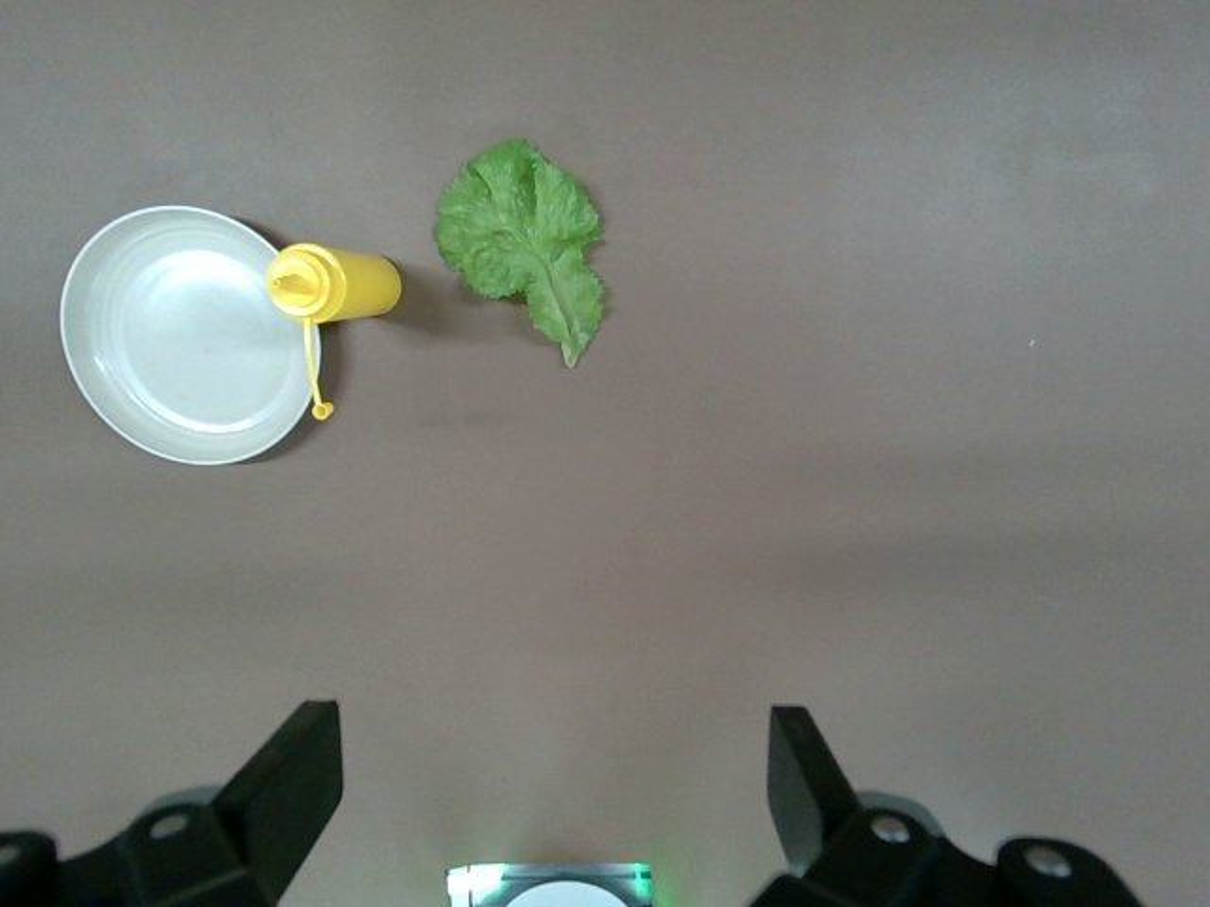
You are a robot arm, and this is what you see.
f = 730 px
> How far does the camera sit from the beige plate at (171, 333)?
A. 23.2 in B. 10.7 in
A
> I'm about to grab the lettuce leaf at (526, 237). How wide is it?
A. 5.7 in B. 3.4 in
A
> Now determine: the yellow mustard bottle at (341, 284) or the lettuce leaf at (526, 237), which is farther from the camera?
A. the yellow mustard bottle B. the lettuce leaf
B
